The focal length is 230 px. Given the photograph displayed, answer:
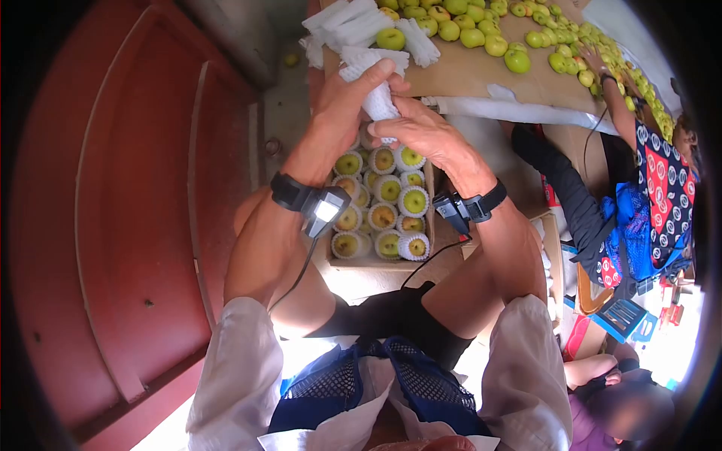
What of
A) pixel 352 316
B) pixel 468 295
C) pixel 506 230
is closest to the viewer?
pixel 506 230

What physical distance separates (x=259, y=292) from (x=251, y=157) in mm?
649

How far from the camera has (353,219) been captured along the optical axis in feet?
1.966

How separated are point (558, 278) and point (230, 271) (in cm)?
86.7

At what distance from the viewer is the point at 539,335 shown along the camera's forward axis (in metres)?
0.197

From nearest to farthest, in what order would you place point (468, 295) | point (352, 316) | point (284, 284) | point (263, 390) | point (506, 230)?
1. point (263, 390)
2. point (506, 230)
3. point (284, 284)
4. point (468, 295)
5. point (352, 316)

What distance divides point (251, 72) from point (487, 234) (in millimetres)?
973

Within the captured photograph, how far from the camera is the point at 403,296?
0.595 m

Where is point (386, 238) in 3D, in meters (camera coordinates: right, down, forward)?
(0.072, 0.014, 0.590)

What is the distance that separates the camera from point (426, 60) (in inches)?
14.11

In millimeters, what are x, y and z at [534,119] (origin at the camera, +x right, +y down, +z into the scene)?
(409, -266, 369)

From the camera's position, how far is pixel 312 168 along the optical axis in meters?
0.258

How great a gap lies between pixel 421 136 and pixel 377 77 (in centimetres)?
8.4

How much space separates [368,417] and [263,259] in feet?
0.723

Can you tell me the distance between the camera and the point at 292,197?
0.256 metres

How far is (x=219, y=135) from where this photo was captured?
56.0 centimetres

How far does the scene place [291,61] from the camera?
0.790 m

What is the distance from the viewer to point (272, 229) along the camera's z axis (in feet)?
0.889

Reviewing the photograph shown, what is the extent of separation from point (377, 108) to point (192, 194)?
0.470 metres

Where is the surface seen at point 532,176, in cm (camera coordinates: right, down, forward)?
(73.3, -24.2, 75.2)

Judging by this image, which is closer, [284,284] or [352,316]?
[284,284]

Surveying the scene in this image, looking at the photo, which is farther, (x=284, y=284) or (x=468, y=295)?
(x=468, y=295)
